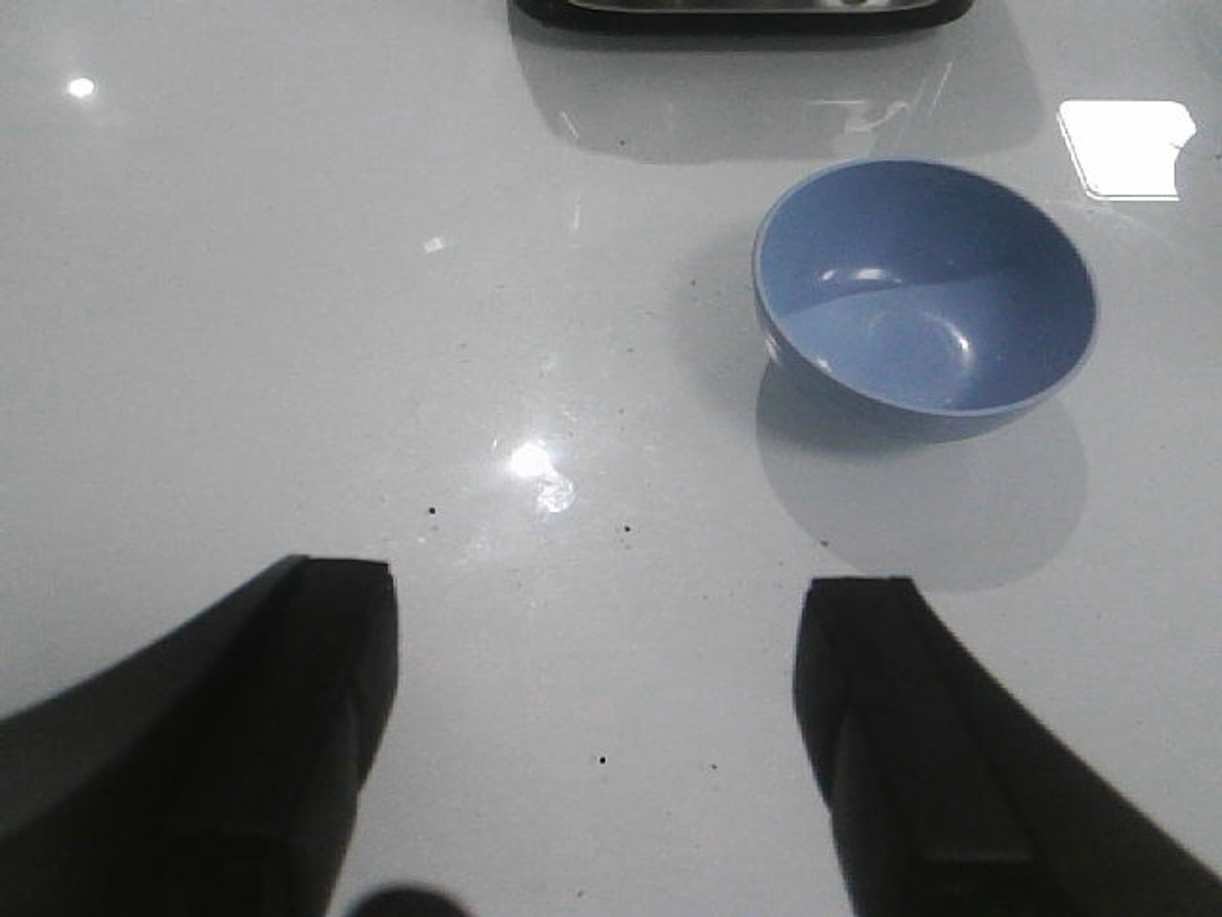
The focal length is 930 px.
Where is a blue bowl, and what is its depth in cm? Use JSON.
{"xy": [927, 304], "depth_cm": 42.7}
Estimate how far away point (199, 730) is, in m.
0.082
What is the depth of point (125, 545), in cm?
36.1
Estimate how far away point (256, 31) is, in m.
0.541
